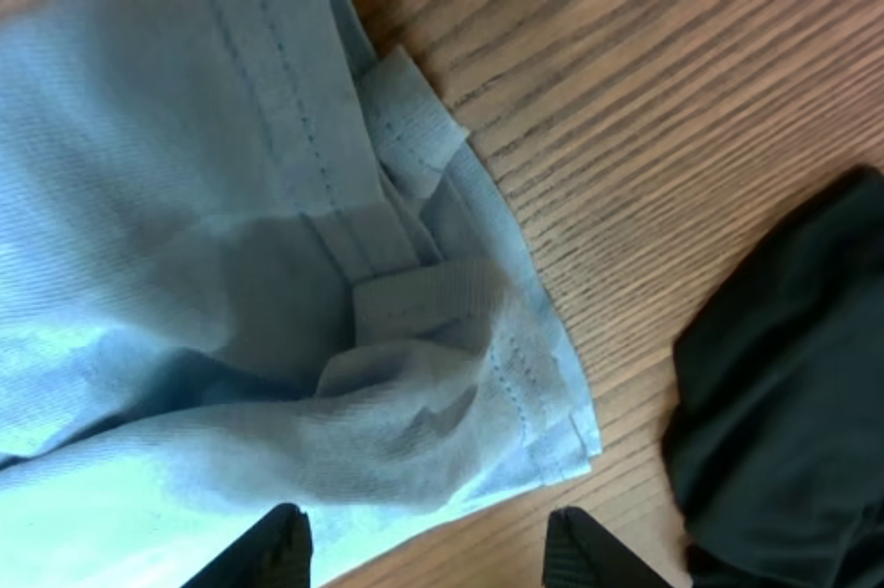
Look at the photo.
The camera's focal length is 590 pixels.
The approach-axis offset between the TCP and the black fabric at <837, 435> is 3 inches.
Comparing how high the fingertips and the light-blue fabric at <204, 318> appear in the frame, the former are lower.
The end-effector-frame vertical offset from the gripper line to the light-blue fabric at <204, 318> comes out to 1 inch up.
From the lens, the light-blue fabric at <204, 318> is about 4 inches away.
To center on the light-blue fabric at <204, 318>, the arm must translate left.
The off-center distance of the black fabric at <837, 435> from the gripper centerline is 5 inches to the right.
